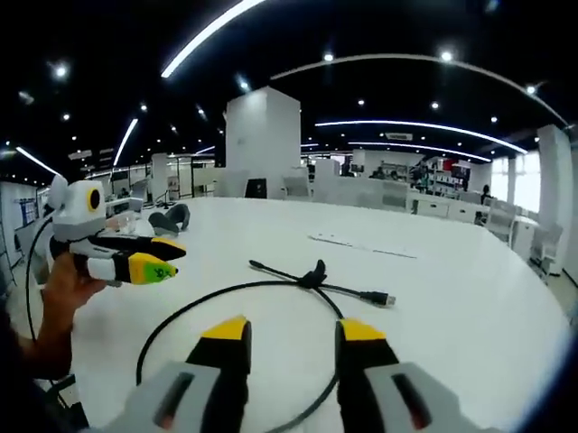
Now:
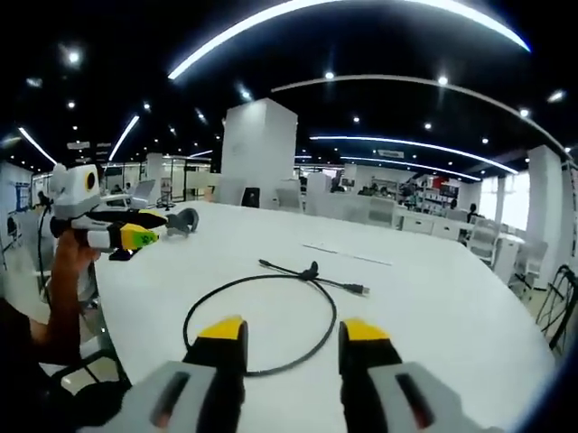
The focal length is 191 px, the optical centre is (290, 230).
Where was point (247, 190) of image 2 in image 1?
[253, 182]
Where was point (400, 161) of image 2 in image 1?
[408, 143]
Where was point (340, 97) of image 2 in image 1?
[343, 81]
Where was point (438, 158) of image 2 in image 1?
[447, 139]
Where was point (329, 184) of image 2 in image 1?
[338, 170]
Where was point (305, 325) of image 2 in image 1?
[302, 362]
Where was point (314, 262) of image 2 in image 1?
[320, 261]
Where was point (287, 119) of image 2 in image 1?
[290, 107]
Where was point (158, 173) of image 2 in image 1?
[164, 173]
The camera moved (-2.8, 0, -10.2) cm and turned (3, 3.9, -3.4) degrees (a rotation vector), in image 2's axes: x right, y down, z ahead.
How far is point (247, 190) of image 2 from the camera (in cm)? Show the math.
Match in image 1: (253, 182)
Lens distortion: small
Without the rotation = (253, 182) rotated by (-3, -3.9, 3.4) degrees = (242, 189)
Disparity in x = 242 - 247 = -5 px, too small to triangulate
Depth ≈ 284.3 cm
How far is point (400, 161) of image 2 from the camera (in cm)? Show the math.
Match in image 1: (408, 143)
Lens distortion: too large to triangulate
Depth ≈ 484.7 cm
